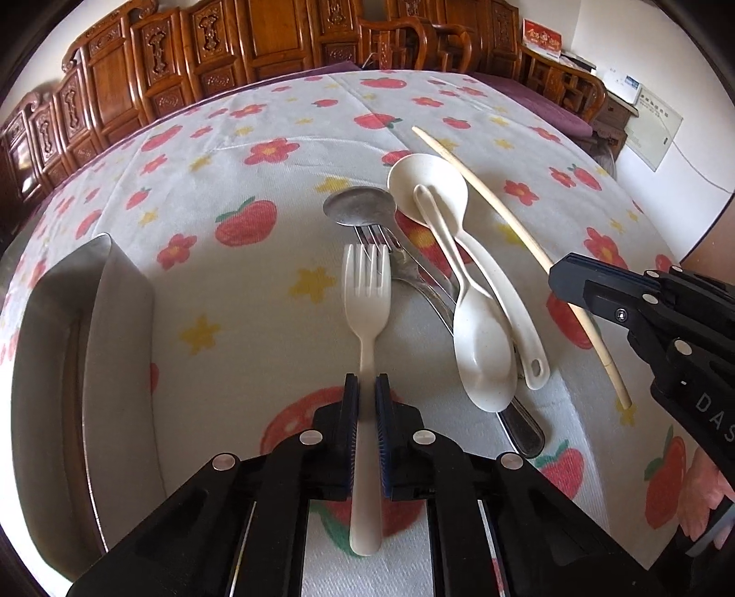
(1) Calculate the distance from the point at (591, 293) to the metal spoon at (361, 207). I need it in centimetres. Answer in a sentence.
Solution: Measured in 3D, the distance from the point at (591, 293) to the metal spoon at (361, 207) is 13.6 centimetres.
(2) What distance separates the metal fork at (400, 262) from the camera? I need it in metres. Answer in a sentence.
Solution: The camera sees the metal fork at (400, 262) at a depth of 0.165 metres.
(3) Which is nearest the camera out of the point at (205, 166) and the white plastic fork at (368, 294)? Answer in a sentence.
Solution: Between the white plastic fork at (368, 294) and the point at (205, 166), the nearer to the camera turns out to be the white plastic fork at (368, 294).
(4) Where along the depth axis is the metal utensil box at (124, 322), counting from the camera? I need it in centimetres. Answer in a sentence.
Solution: The estimated depth of the metal utensil box at (124, 322) from the camera is 11.4 centimetres.
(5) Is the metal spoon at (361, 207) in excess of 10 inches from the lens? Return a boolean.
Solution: false
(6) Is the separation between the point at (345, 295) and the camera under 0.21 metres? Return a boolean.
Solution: true
